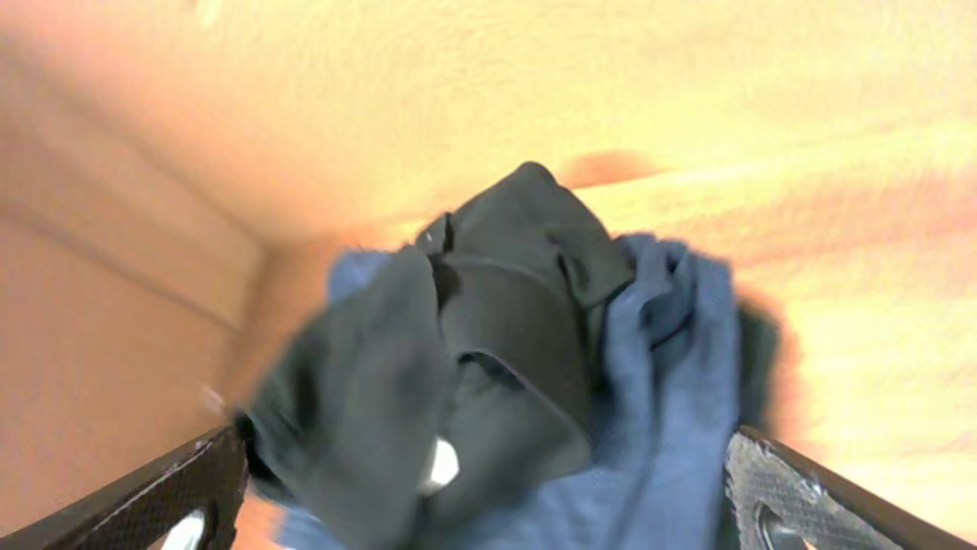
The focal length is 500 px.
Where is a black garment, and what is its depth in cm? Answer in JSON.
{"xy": [530, 258], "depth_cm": 26.5}
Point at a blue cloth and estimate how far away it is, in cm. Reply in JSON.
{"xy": [638, 503], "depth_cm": 23.7}
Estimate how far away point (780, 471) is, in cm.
7.8
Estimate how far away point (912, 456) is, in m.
0.284
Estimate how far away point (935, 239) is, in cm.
33.4
